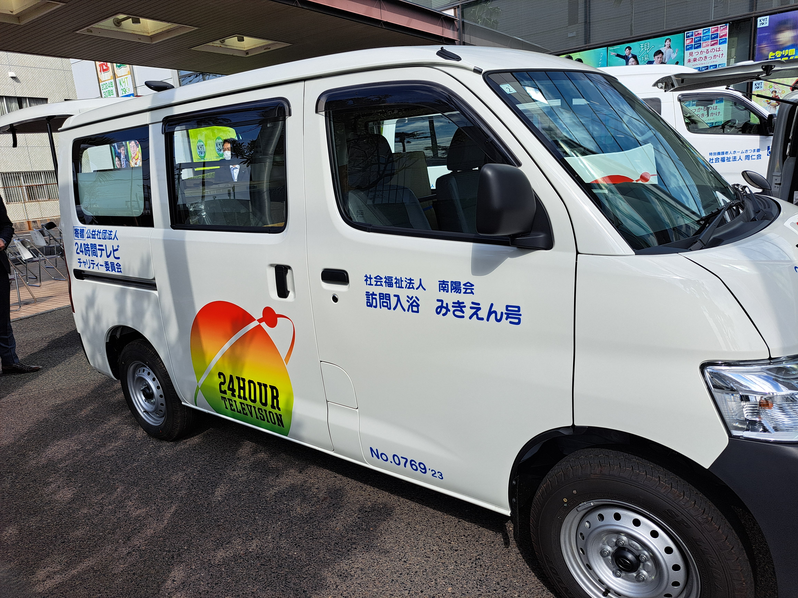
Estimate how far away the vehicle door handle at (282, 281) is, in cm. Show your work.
Endpoints: (282, 264), (282, 298)
True size ≈ 13.5 cm
Apparent size = 298 - 264 = 34 px
Focal length ≈ 550 px
Depth = focal length * true size / apparent size = 550 * 13.5 / 34 = 218.4 cm
